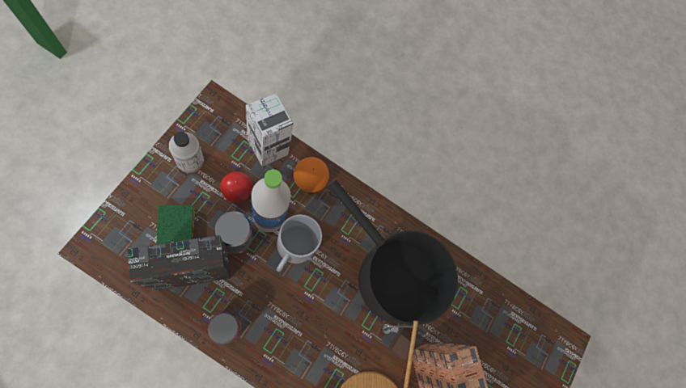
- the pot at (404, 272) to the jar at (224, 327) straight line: 17.0 inches
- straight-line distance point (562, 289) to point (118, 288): 74.4 inches
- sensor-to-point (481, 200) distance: 85.1 inches
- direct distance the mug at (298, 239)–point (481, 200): 52.4 inches
